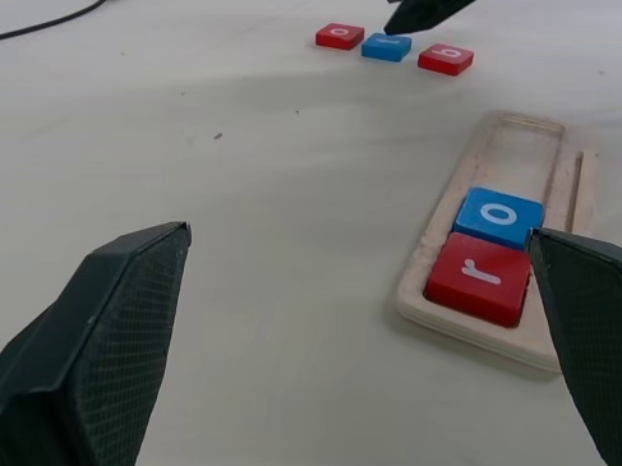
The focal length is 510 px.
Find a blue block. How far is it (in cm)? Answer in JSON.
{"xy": [382, 46], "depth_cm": 35.8}
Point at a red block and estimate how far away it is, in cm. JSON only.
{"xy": [479, 278], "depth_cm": 17.0}
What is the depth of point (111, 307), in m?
0.07
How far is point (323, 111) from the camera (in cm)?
29.8
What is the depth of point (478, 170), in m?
0.24
